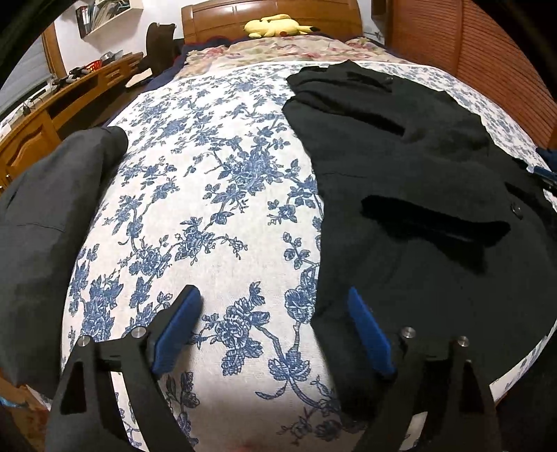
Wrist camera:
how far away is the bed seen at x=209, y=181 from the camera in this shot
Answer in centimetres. Around 18.7cm.
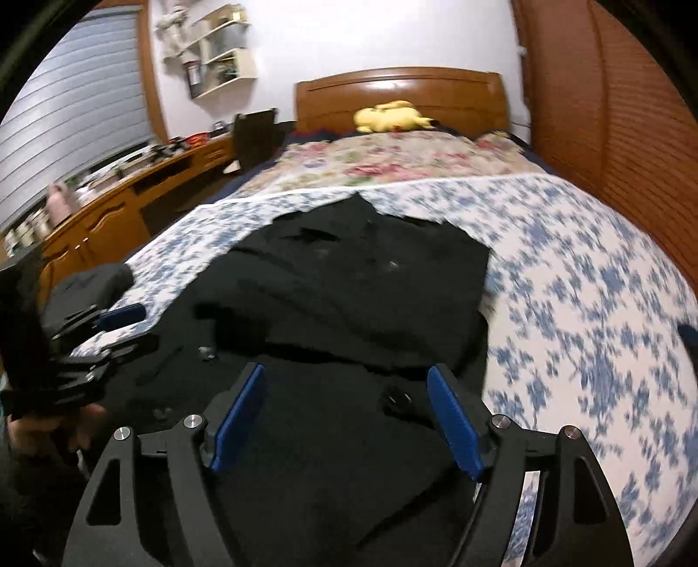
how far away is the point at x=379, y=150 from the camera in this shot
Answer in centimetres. Around 111.0cm.
